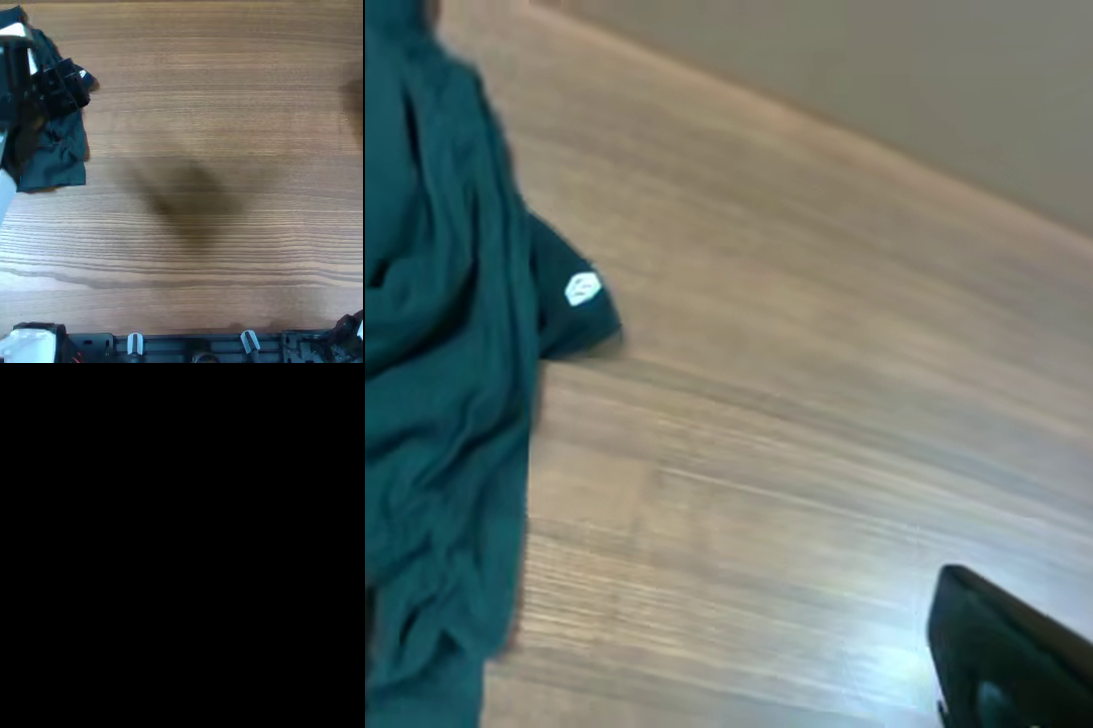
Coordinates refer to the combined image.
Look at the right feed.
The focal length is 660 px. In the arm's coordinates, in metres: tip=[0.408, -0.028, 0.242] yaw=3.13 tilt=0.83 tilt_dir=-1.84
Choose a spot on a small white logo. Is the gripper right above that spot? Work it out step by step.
Small white logo: pixel (588, 288)
Where the gripper would land: (518, 597)
Gap right in the image ≈ 0.025 m
Gap up in the image ≈ 0.162 m
Image right, in the arm's axes = (cos(yaw), sin(yaw)) = (cos(3.13), sin(3.13)) = (-1.000, 0.012)
Image up, in the arm's axes = (-sin(yaw), cos(yaw)) = (-0.012, -1.000)
Move = gap right × image right + gap up × image up = 0.025 × (-1.000, 0.012) + 0.162 × (-0.012, -1.000) = (-0.027, -0.162) m
Target = tip + move = (0.408, -0.028) + (-0.027, -0.162) = (0.381, -0.190) m
Length of the move = √((-0.027)² + (-0.162)²) = 0.164 m
Lined up (within 0.02 m)? 0.164 ≥ 0.02, so no
